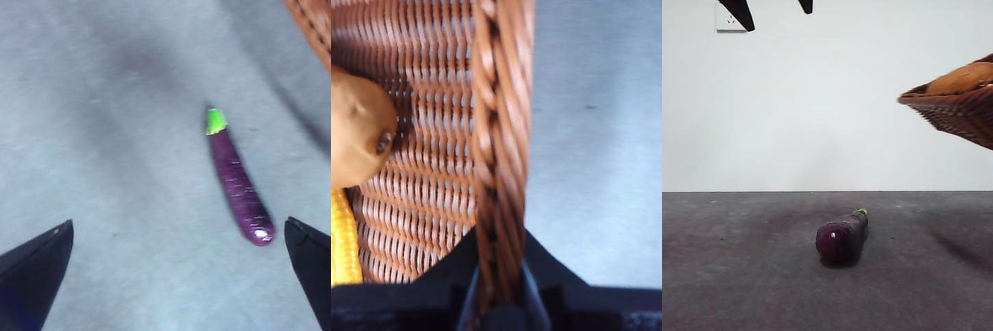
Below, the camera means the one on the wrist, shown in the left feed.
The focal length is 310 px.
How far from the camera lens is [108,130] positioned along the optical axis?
41.5cm

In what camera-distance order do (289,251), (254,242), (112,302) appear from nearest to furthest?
1. (289,251)
2. (254,242)
3. (112,302)

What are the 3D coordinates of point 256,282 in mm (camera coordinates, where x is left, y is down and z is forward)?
(-110, 141, 373)

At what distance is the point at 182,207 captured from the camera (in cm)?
39.3

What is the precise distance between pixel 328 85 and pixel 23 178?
16.30 inches

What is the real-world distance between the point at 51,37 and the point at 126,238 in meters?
0.29

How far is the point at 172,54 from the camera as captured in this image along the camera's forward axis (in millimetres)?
425

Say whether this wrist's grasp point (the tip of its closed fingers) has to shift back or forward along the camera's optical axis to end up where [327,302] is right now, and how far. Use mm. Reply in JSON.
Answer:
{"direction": "back", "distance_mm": 34}

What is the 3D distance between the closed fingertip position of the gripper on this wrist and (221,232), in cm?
26.6

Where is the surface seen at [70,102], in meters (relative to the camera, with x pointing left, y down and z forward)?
(0.127, -0.084, 0.424)

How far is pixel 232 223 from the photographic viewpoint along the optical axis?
1.264 feet

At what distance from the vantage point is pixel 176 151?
0.41 metres

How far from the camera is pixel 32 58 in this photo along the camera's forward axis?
438mm

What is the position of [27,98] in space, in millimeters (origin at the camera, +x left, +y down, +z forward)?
(184, -89, 429)

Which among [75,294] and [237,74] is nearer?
[75,294]

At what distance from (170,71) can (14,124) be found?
0.22 meters

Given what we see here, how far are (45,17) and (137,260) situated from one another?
35.4 centimetres

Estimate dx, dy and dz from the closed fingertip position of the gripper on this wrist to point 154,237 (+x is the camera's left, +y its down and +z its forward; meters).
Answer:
(0.020, 0.062, 0.256)

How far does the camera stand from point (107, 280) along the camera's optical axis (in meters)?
0.38

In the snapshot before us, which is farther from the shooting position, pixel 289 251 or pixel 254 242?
pixel 254 242

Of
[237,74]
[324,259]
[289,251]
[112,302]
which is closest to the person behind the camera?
[324,259]

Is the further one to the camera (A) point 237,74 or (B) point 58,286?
(A) point 237,74

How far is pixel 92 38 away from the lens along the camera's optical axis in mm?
437

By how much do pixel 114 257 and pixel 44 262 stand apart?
0.968ft

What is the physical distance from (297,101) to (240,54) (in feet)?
0.32

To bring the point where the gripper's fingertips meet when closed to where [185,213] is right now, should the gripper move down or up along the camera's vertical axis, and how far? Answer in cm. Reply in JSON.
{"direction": "down", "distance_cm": 3.3}

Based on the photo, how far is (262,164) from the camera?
39.4cm
